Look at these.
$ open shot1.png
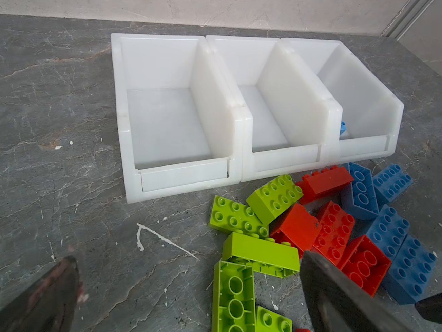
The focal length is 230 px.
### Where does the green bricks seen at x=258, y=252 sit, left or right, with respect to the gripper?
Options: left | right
right

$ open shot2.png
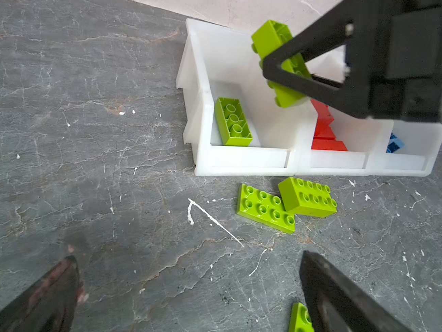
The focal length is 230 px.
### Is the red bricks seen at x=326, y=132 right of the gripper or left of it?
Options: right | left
right

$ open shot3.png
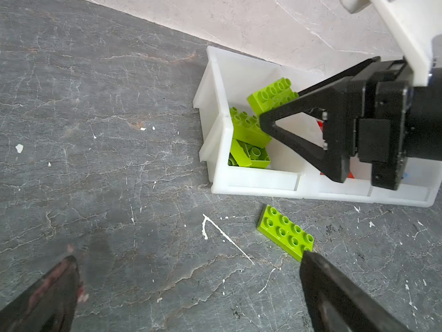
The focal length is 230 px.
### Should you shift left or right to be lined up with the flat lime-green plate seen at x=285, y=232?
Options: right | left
right

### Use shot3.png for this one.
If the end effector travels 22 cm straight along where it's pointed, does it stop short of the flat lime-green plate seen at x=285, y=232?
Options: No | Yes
No

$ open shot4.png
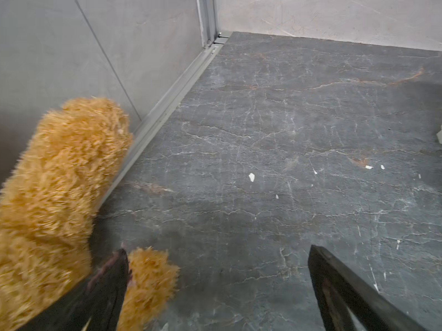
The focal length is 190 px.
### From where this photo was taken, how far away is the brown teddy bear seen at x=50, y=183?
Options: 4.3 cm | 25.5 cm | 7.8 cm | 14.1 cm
14.1 cm

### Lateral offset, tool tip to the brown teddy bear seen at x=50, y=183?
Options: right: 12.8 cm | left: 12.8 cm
left: 12.8 cm

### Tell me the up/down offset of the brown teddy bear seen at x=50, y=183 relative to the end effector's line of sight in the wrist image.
up: 0.7 cm

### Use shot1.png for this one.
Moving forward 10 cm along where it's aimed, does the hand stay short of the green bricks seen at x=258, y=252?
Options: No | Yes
No

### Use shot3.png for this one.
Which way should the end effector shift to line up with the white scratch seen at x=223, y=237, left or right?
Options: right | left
right

